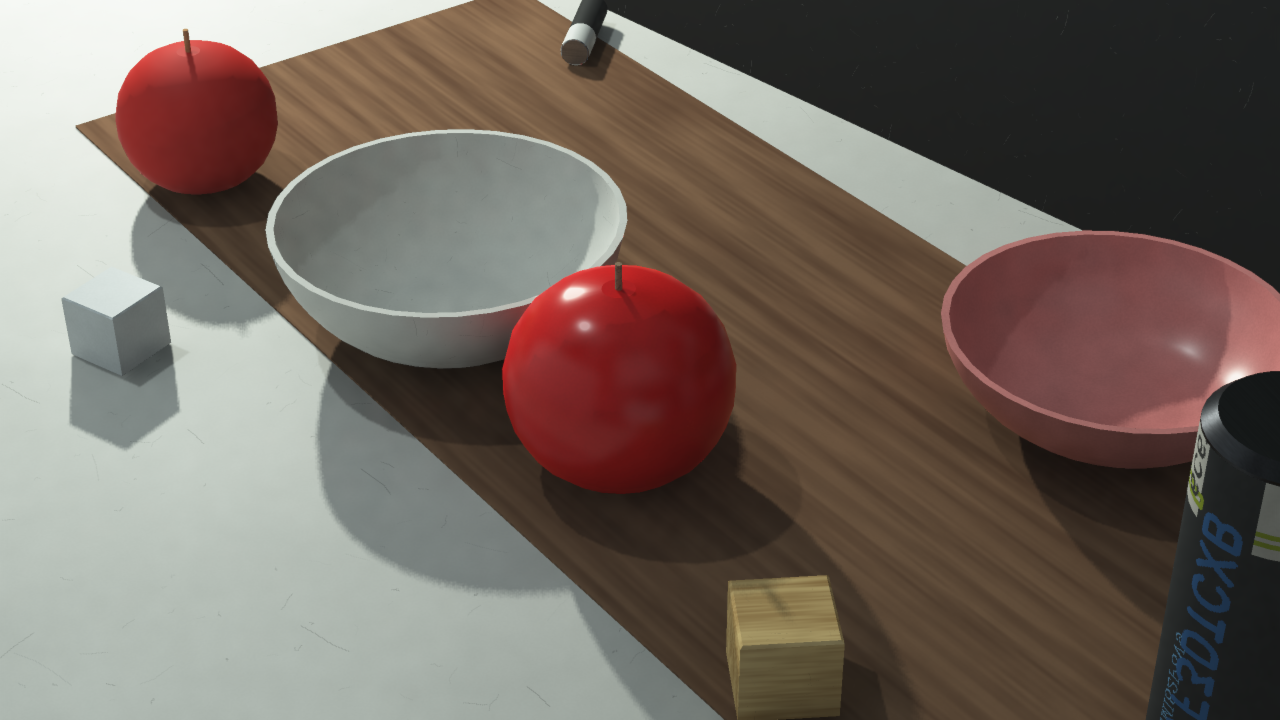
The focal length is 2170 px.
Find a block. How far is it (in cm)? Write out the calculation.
Position in the image: (116, 320)
Opposite edges: (71, 349), (162, 292)
Size in pixels = √((162 - 71)² + (349 - 292)²) = 107 px
Physical size ≈ 4.4 cm
Depth = focal length × physical size / size in pixels = 2170 × 4.4 / 107 = 89.2 cm
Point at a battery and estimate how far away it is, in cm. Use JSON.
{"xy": [583, 31], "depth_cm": 106.0}
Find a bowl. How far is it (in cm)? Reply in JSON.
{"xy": [440, 239], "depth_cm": 90.9}
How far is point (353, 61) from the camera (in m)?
1.064
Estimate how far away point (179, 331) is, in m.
0.874
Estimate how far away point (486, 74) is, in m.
1.053
